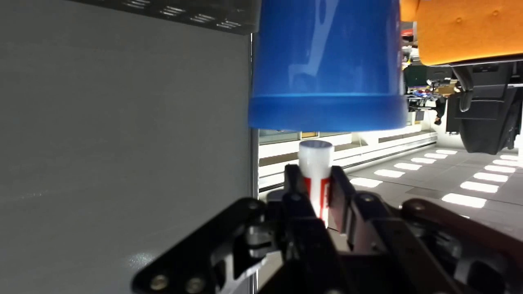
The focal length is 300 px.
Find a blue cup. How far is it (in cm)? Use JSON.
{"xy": [325, 74], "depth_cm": 13.4}
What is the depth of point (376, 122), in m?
0.137
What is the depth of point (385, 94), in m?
0.139
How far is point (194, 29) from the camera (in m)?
0.576
